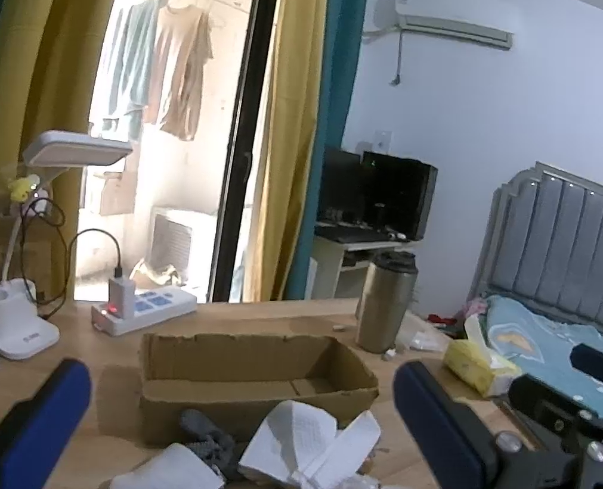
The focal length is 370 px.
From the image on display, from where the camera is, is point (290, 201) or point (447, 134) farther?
point (447, 134)

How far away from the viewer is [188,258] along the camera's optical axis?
2590 mm

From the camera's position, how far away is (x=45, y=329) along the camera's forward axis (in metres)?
0.422

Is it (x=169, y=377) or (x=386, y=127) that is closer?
(x=169, y=377)

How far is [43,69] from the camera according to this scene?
1.637ft

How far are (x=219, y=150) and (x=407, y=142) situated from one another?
1225 millimetres

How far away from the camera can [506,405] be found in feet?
1.553

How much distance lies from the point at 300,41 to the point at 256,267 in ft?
2.645

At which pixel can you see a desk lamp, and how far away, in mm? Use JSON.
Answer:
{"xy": [28, 306], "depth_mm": 402}

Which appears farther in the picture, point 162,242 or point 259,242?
point 162,242

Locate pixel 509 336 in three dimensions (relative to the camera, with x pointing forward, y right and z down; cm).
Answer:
(134.5, 90.2, 37.2)

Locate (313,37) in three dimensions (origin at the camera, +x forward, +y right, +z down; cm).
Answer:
(116.3, 7.0, -74.1)

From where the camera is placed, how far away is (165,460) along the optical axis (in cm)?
25.7

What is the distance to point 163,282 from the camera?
8.133 ft

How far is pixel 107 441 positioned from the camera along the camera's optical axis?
0.291 metres

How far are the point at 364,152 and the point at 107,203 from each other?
1.803 m

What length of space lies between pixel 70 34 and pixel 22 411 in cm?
70.9

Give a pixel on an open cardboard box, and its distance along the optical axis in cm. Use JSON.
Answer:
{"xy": [254, 383], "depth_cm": 45.7}

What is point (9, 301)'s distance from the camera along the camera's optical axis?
0.366m
